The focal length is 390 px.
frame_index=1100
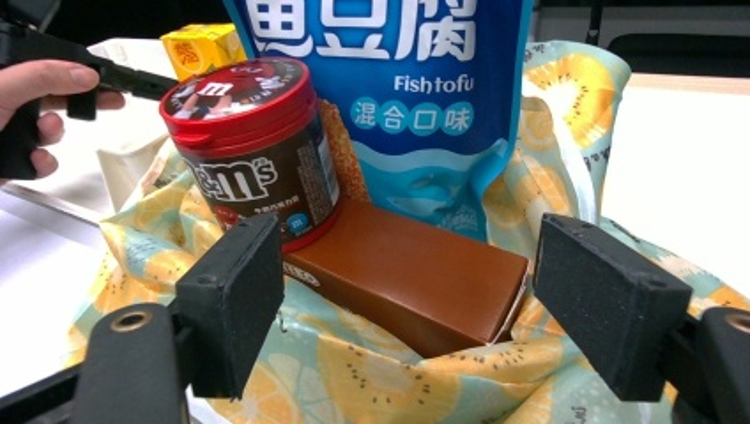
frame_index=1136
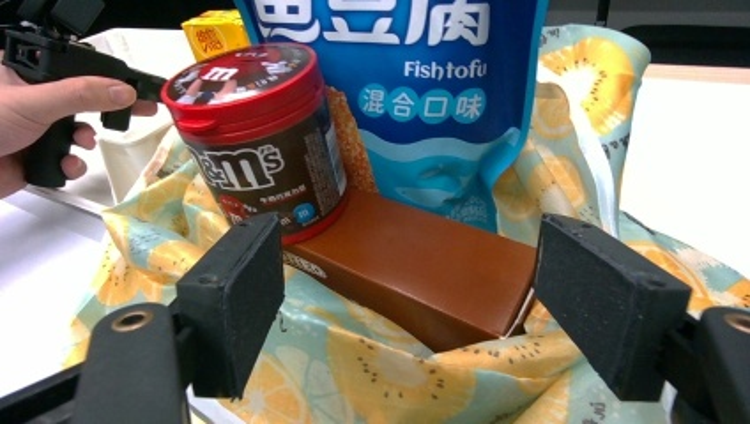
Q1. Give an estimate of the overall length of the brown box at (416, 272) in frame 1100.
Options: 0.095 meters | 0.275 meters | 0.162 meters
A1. 0.095 meters

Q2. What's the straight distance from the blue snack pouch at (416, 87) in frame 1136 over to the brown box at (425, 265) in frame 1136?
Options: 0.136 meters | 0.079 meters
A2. 0.079 meters

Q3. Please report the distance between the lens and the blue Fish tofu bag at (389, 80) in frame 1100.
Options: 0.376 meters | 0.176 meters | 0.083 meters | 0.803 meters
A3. 0.176 meters

